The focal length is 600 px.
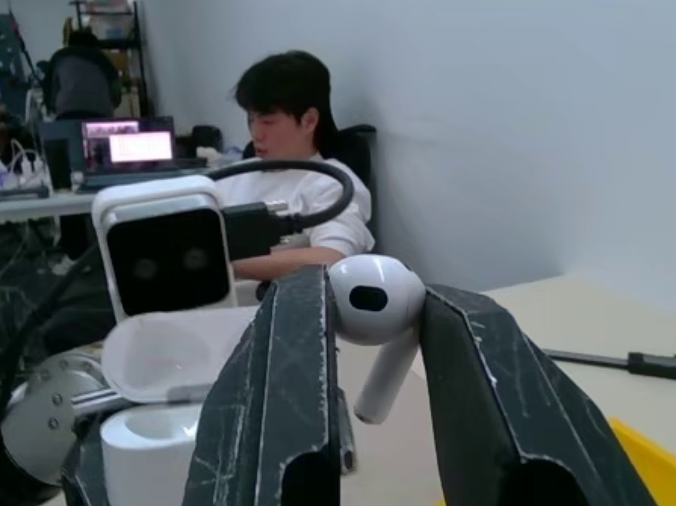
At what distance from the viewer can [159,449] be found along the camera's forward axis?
0.12 meters

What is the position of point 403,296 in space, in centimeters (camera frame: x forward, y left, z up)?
(9.9, -1.1, -0.7)

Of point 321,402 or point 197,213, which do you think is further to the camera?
point 197,213

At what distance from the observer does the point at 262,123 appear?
1.33 metres

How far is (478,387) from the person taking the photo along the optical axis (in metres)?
0.07

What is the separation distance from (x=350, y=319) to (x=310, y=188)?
3.660 feet

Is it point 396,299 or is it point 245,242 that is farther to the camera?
point 245,242

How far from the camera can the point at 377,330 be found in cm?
9.8

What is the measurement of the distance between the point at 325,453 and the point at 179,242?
0.522ft

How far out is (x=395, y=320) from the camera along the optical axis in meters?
0.10

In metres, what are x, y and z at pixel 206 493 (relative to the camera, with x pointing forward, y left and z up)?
(0.057, 0.013, -0.023)

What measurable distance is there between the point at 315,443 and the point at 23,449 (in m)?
0.27

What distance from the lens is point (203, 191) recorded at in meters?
0.21

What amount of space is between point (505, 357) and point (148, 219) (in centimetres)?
15.5

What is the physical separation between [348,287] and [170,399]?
9.5 centimetres

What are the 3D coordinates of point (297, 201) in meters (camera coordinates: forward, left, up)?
(1.189, 0.081, 0.101)

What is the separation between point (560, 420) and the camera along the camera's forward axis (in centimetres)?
6.4

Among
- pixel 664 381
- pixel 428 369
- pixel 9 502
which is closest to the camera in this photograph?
pixel 428 369

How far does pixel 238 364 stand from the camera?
2.80 inches

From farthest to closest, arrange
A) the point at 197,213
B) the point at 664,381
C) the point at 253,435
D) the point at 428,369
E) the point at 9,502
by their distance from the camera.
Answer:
the point at 664,381, the point at 9,502, the point at 197,213, the point at 428,369, the point at 253,435

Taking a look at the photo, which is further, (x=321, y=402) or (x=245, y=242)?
(x=245, y=242)

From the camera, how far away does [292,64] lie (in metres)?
1.31
